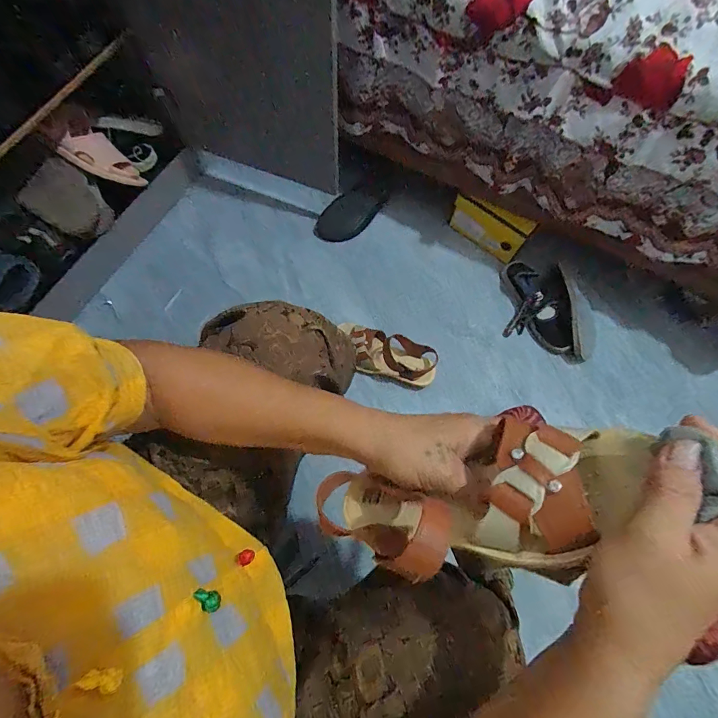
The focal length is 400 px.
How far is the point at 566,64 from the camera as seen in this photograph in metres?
0.572

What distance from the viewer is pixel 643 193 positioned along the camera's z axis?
0.673 metres

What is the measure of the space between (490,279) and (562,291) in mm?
158

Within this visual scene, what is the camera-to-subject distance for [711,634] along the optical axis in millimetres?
671

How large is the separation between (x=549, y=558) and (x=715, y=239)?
737mm

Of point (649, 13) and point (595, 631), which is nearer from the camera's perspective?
point (595, 631)

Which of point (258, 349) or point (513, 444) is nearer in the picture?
point (513, 444)

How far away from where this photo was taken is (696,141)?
0.576 metres

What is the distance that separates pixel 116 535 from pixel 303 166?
2.720 ft

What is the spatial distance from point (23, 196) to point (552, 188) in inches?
37.80

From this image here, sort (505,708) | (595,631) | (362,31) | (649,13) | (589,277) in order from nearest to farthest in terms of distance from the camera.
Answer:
(595,631), (505,708), (649,13), (362,31), (589,277)

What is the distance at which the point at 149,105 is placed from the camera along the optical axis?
0.733 meters

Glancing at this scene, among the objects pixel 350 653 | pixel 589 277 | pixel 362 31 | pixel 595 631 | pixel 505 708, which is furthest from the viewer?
pixel 589 277

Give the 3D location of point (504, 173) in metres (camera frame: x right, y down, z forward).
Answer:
(0.278, -0.354, 0.768)

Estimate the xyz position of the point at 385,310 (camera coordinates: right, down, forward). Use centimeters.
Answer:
(6.4, -11.7, 96.0)

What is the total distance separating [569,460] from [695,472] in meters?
0.057

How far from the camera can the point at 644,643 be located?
0.624ft

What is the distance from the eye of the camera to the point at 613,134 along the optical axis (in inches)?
24.17

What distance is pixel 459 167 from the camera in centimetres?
82.9

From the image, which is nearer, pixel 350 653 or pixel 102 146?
pixel 350 653

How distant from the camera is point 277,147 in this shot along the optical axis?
841 mm

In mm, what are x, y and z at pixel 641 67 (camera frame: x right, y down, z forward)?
(383, -395, 545)

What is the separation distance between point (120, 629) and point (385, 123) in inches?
34.37
